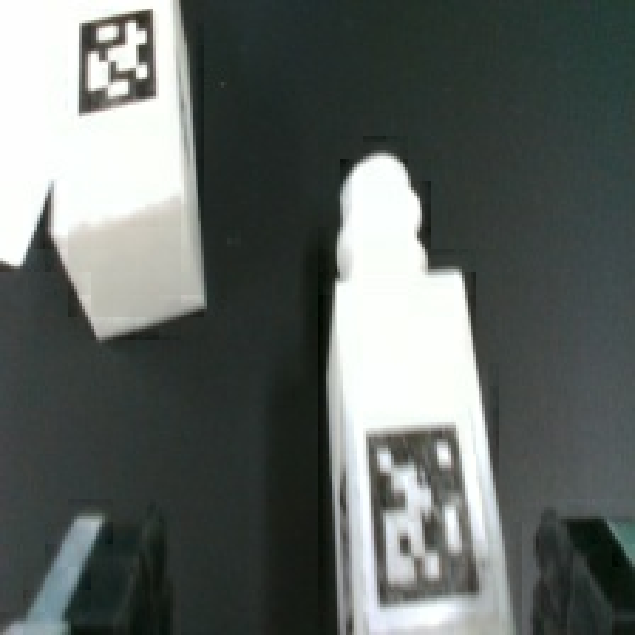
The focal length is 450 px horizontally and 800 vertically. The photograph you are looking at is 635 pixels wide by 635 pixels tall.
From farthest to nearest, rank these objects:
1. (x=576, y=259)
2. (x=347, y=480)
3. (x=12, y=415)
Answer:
(x=576, y=259)
(x=12, y=415)
(x=347, y=480)

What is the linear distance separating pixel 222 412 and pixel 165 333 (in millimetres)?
22

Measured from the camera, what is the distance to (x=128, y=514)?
0.117 m

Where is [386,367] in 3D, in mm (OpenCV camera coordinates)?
(14, 7, 99)

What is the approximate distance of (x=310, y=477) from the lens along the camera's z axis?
0.402 ft

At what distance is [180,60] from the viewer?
134 mm

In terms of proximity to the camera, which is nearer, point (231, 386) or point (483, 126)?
point (231, 386)

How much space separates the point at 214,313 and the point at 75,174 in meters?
0.042

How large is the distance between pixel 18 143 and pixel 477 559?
0.152 metres

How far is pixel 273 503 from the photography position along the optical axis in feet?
0.394

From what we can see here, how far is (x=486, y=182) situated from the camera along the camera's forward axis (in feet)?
0.503

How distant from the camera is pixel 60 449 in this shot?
12.0 centimetres

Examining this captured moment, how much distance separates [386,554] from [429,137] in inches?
3.78

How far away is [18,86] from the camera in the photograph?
15.1 cm

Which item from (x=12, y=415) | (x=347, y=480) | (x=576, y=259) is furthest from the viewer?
(x=576, y=259)

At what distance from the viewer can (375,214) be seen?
11.8 centimetres

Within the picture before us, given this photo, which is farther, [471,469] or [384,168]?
[384,168]

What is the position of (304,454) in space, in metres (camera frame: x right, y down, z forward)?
(-0.005, 0.022, 0.124)

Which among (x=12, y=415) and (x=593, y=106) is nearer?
(x=12, y=415)

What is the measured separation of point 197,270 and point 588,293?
12.2 cm

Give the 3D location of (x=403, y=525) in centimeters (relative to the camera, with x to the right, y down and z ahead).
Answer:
(1.6, 2.4, 9.0)

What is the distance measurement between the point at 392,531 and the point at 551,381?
0.237 ft

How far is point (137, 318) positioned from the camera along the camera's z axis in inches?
5.05
